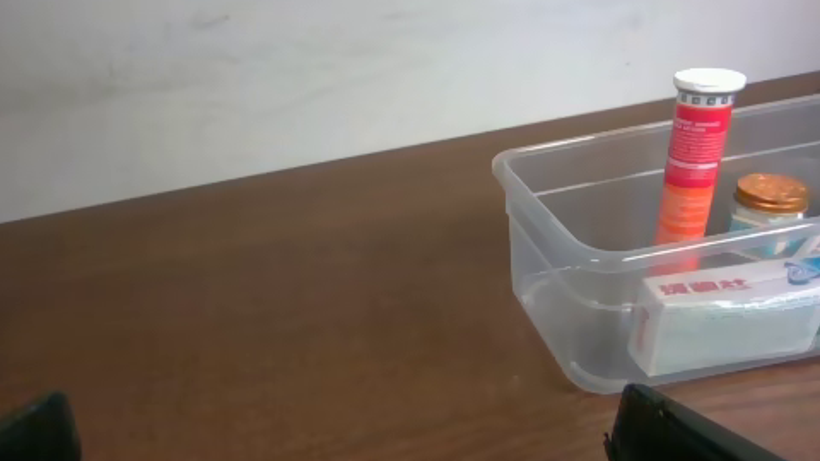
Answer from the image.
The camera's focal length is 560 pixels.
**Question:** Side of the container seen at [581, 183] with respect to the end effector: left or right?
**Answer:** Confirmed: right.

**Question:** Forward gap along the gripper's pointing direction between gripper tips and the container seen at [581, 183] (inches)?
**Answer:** Approximately 10.6 inches.

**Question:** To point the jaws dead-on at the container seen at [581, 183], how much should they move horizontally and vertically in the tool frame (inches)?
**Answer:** It's 6.0 inches right and 2.6 inches down in the gripper's frame.

